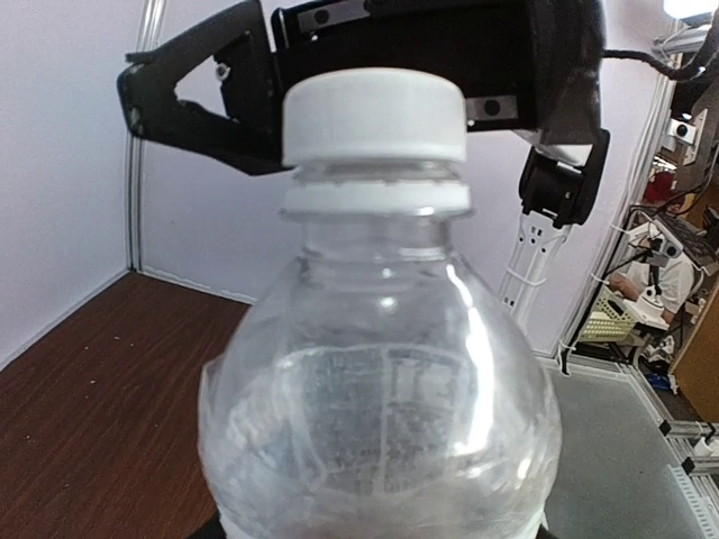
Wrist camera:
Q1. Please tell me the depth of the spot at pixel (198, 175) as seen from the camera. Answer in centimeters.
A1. Roughly 70.8cm

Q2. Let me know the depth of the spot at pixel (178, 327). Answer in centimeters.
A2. Roughly 62.1cm

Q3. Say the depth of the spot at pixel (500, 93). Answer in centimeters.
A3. Roughly 11.0cm

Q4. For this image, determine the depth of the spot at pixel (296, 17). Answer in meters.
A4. Roughly 0.115m

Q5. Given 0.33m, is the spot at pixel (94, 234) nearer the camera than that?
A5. No

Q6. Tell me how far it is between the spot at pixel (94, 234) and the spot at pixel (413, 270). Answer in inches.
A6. Roughly 31.7in

